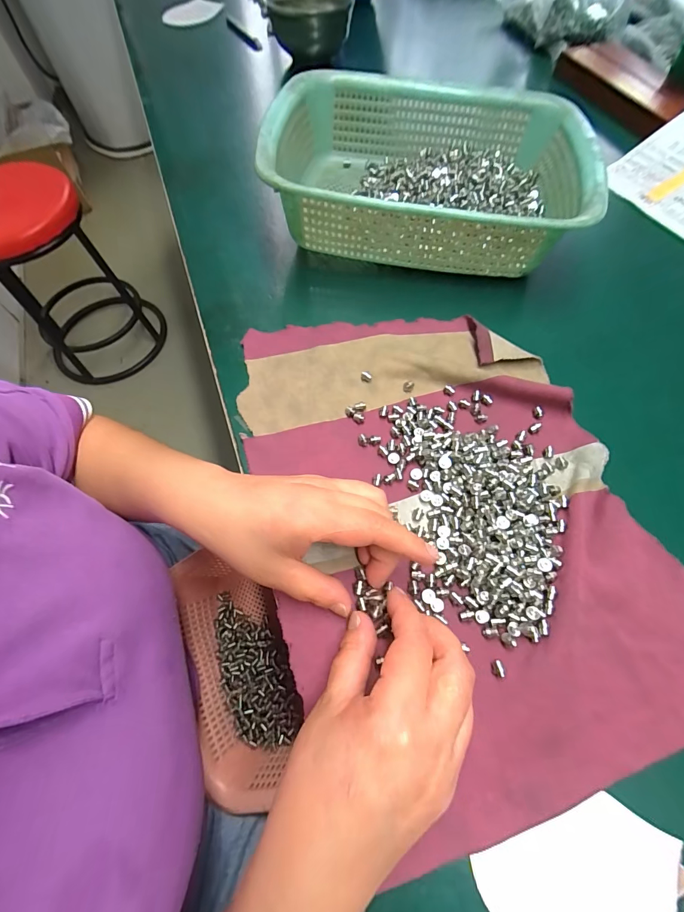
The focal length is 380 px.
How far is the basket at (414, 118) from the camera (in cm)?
37.5
